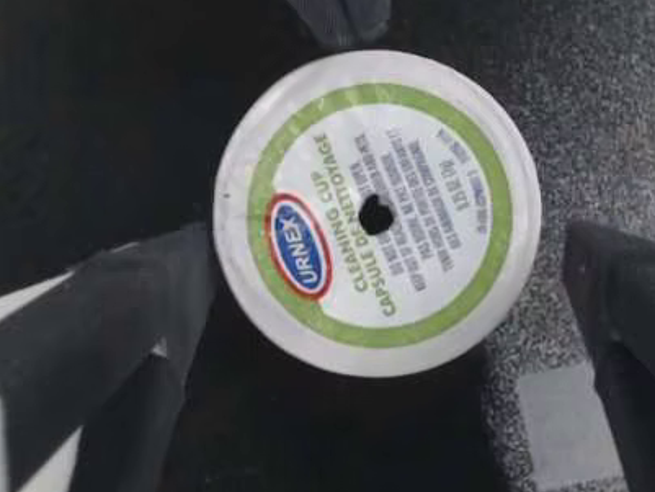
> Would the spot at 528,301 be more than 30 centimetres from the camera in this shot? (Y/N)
N
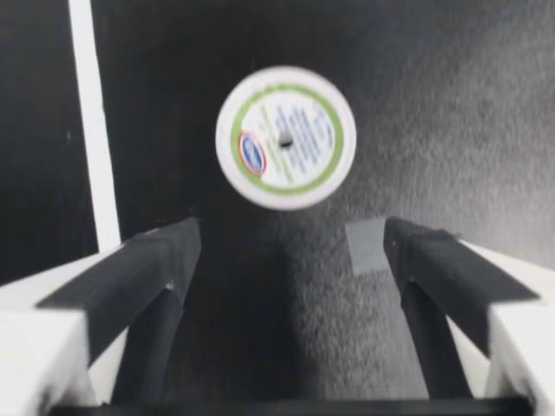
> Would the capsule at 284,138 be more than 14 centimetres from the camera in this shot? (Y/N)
Y
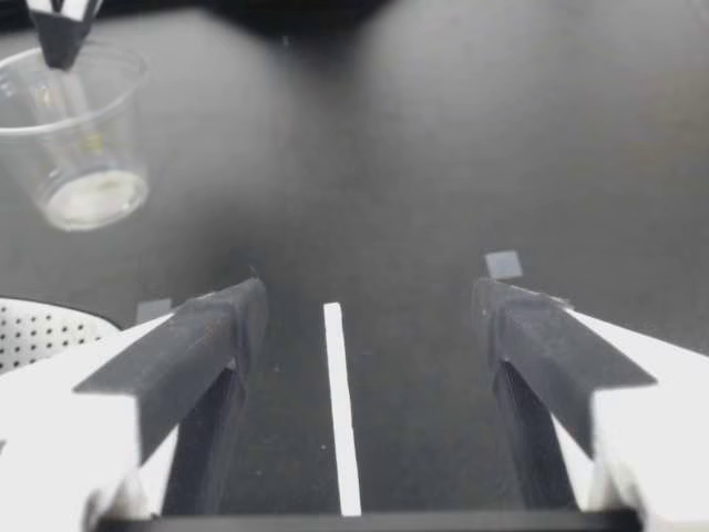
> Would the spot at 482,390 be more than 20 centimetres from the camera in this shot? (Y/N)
Y
